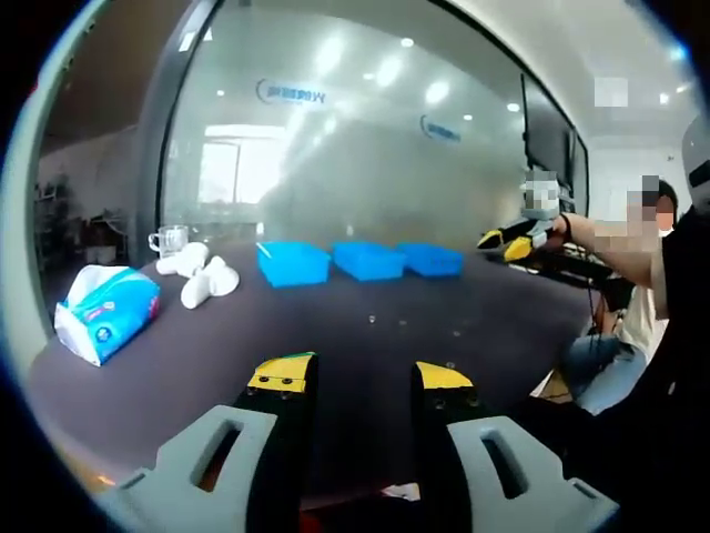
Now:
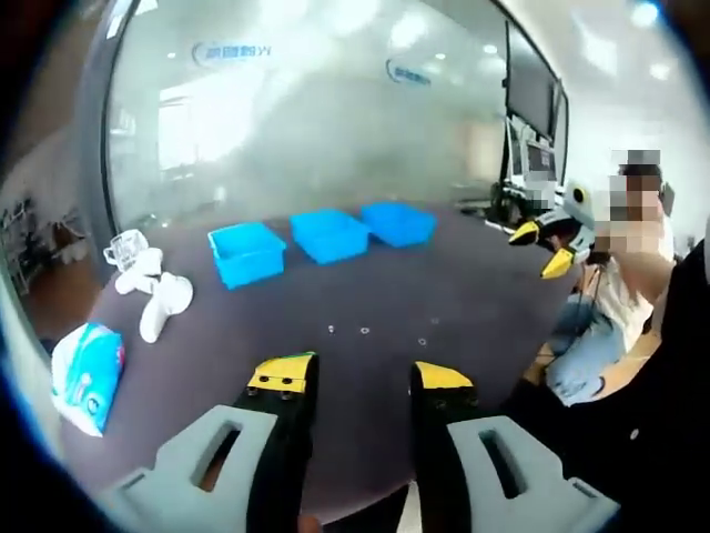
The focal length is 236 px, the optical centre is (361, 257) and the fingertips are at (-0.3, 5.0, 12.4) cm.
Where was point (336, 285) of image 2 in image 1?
[375, 296]
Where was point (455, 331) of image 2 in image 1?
[473, 343]
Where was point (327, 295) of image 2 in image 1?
[365, 304]
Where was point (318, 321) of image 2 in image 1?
[355, 322]
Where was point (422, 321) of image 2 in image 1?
[446, 333]
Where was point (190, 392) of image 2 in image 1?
[215, 362]
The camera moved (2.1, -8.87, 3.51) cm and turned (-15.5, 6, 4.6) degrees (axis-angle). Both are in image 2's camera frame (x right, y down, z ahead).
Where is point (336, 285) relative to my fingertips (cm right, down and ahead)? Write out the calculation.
In image 1: (375, 296)
Lens distortion: small
Corrected for the turn = (375, 296) rotated by (15.5, -6, -4.6) degrees = (351, 231)
Parallax in y = 231 − 285 = -54 px
Pixels from centre = 231 − 257 = -26 px
Depth = (focal length × move down − pixels from centre × move ahead) ÷ parallax = (236 × (-8.87) − (-26) × 3.51) ÷ (-54) = (-2093.32 − (-91.26)) ÷ (-54) = -2002.06 ÷ (-54) = 37.1 cm
Right of the camera = (x − centre x) × depth ÷ focal length = (336 − 361) × 37.1 ÷ 236 = -3.9 cm
Down from the camera = (y − centre y) × depth ÷ focal length = (285 − 257) × 37.1 ÷ 236 = 4.4 cm
From the fingertips = (right, down, depth) − fingertips = (-3.9, 4.4, 37.1) − (-0.3, 5.0, 12.4) = (-3.6, -0.6, 24.7) cm
If I closed now, would that point be between the fingertips? no
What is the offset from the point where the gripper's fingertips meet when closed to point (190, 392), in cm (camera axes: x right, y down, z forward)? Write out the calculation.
In image 1: (215, 362)
Lens distortion: too large to triangulate
Estimated depth ≈ 16.6 cm
Right of the camera ≈ -17.9 cm
Down from the camera ≈ 14.1 cm
From the fingertips = (right, down, depth) − fingertips = (-17.9, 14.1, 16.6) − (-0.3, 5.0, 12.4) = (-17.6, 9.1, 4.2) cm
If I closed now, would that point be between the fingertips? no
